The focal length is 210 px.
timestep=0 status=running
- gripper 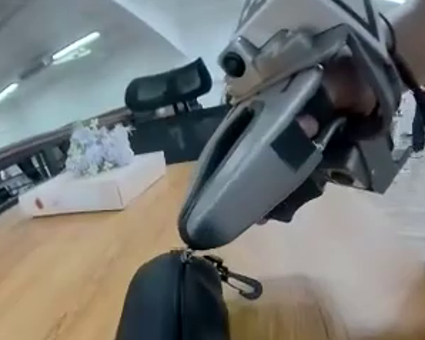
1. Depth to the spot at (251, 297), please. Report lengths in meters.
0.156 m
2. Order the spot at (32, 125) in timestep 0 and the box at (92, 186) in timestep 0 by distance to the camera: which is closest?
the box at (92, 186) in timestep 0
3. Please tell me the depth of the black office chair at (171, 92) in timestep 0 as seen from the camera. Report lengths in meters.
0.827 m
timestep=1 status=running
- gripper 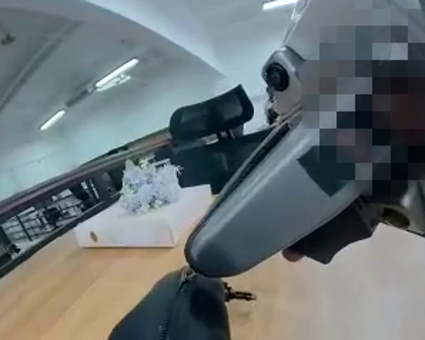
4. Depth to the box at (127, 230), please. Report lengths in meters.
0.424 m
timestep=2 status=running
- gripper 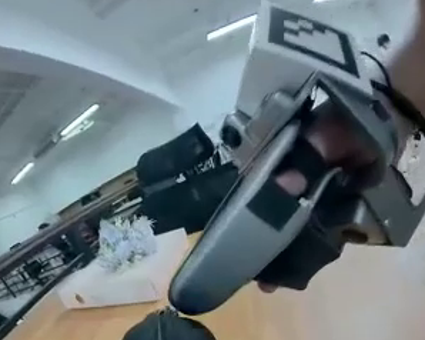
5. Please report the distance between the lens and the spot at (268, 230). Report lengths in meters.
0.093 m
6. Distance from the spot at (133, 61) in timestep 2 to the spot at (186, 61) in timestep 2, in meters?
1.886 m
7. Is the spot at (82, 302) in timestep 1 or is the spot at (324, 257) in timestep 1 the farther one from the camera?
the spot at (82, 302) in timestep 1
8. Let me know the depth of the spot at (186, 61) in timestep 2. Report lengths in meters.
4.804 m
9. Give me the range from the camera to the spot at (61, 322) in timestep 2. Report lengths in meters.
0.365 m
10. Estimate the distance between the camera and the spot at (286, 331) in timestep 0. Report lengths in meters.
0.121 m
